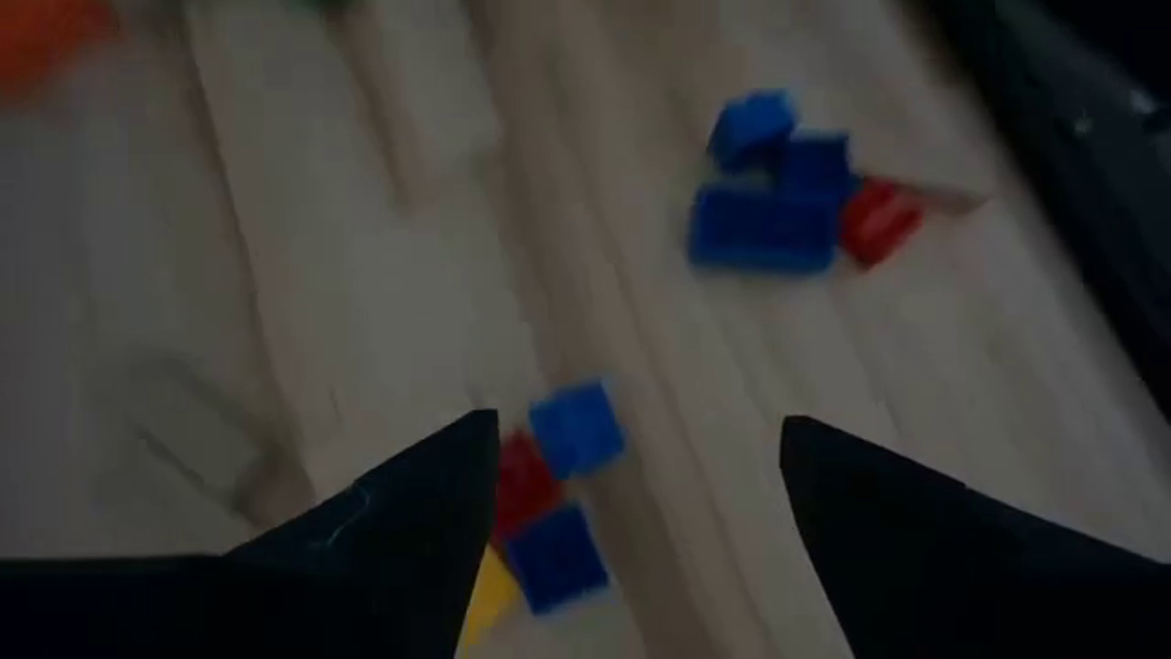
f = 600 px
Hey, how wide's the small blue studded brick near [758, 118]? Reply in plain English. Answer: 0.043 meters or so.
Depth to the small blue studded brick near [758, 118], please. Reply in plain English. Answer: That's 0.275 meters.
